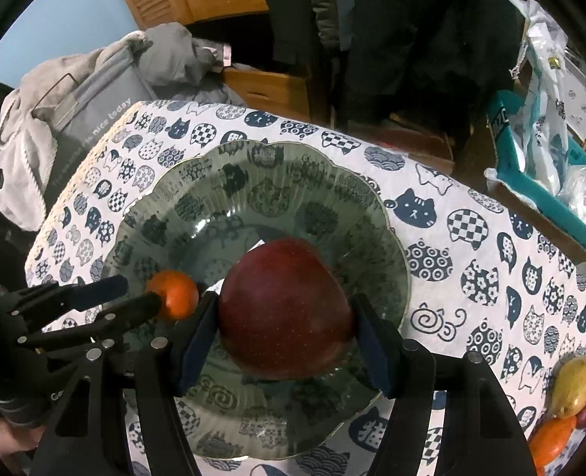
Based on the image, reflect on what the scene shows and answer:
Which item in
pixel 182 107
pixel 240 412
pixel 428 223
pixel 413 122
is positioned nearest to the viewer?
pixel 240 412

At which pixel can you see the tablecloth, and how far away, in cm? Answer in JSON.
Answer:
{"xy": [488, 257], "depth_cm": 14.9}

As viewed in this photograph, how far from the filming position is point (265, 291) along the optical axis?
0.309 ft

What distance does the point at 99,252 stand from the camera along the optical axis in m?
0.235

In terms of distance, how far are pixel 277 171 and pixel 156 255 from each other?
15.5 centimetres

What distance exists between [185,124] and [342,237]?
0.263m

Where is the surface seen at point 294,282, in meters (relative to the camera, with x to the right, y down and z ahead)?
(0.001, 0.018, 0.096)

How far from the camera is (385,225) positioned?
5.66 inches

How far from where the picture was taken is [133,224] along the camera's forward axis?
0.207 m

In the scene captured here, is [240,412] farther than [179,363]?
Yes

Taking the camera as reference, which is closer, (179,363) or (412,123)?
(179,363)

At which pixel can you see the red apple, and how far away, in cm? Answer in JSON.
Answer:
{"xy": [285, 307], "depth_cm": 9.0}

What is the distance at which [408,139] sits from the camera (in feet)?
1.784

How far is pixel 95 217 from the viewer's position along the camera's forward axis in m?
0.256

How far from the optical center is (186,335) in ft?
0.247

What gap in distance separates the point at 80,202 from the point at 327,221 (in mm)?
372

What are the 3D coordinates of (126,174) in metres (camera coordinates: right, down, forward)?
(-0.242, -0.093, 0.277)

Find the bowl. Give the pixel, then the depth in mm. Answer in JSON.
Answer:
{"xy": [391, 234], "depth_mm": 140}

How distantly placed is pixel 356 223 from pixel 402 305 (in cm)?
7.5

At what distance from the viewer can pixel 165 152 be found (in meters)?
0.273
